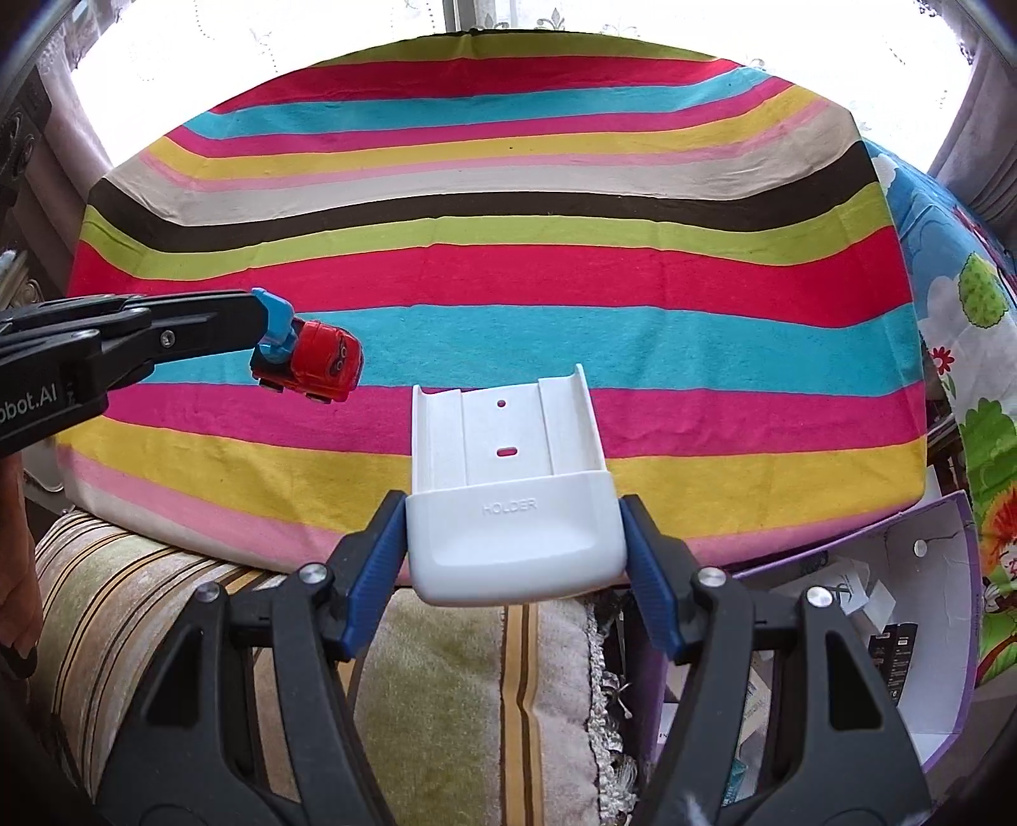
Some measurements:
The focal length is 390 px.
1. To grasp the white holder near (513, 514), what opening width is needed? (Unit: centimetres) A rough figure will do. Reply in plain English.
I'd say 6 cm.
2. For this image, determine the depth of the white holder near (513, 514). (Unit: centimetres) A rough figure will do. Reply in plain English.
It's about 11 cm away.
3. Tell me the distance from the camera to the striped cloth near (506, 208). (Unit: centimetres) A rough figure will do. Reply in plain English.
Roughly 32 cm from the viewpoint.
